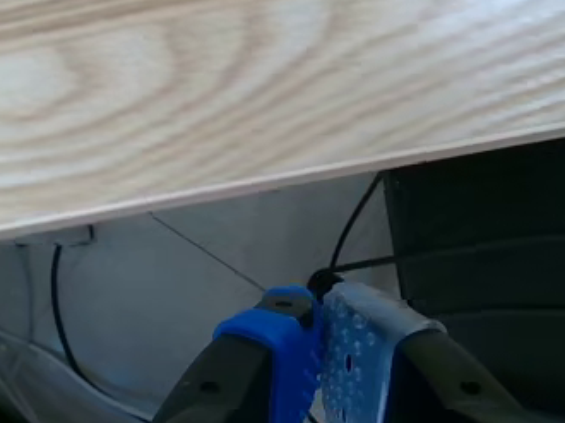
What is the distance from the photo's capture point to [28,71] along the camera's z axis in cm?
13.7

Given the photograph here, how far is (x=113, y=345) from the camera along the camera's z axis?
874 millimetres

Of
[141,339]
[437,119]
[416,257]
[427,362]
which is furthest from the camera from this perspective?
[141,339]

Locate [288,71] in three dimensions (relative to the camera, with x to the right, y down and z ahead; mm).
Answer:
(1, -27, 134)

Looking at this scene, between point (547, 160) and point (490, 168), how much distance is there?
0.096 feet

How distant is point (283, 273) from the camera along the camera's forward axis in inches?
34.03

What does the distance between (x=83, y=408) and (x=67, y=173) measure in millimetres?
817

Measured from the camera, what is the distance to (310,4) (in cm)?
13.4

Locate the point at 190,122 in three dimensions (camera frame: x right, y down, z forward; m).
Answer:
(-0.018, -0.017, 0.134)

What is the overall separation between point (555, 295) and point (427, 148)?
261mm

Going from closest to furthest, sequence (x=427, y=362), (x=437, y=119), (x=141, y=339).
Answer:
(x=427, y=362), (x=437, y=119), (x=141, y=339)

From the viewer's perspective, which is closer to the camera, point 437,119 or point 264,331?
point 264,331

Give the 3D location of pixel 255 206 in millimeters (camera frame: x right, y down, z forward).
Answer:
(-34, -5, 870)

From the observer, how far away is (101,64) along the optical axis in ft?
0.446

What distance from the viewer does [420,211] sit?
0.362 metres

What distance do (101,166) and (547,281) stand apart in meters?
0.288

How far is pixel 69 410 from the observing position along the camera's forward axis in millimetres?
873

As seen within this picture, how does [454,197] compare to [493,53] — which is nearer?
[493,53]

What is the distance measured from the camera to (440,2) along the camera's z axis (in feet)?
0.436

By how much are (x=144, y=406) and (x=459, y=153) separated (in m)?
0.808

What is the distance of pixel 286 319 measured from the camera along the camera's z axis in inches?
4.32

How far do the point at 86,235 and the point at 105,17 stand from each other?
2.502 feet

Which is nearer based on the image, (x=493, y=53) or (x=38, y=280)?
(x=493, y=53)
